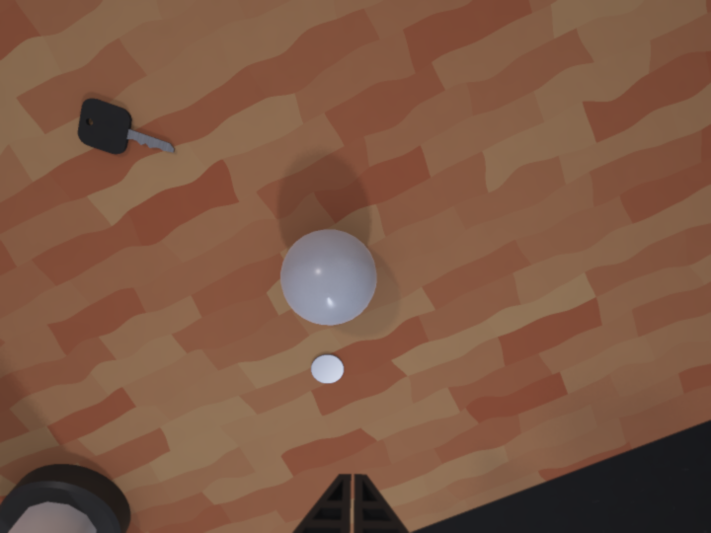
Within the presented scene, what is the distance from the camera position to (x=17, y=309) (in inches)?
12.00

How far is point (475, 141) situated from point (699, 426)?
5.620ft

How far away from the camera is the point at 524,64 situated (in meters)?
0.263

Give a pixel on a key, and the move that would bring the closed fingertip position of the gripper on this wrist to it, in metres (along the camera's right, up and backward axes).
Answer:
(112, 128), offset (-0.141, 0.147, -0.127)

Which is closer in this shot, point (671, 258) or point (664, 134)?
point (664, 134)

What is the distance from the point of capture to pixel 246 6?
251 millimetres

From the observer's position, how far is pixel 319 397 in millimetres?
332

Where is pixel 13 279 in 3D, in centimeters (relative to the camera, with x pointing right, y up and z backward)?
(-22.2, -0.9, -29.8)

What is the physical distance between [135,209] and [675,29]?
334mm

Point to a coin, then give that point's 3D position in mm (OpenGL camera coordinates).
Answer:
(327, 368), at (-20, -72, -322)

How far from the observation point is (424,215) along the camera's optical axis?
0.953 ft

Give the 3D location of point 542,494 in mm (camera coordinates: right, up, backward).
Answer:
(641, -783, -1570)

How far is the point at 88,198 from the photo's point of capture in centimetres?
28.2

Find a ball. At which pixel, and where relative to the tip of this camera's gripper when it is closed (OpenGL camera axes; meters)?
(328, 276), offset (-0.014, 0.062, -0.104)

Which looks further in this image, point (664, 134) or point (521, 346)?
point (521, 346)

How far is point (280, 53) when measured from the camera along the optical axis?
0.259m

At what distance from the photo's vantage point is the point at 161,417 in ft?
1.097

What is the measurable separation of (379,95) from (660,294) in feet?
0.758

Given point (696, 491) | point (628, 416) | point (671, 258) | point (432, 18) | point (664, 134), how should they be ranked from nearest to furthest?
1. point (432, 18)
2. point (664, 134)
3. point (671, 258)
4. point (628, 416)
5. point (696, 491)

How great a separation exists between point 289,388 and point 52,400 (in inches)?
6.67
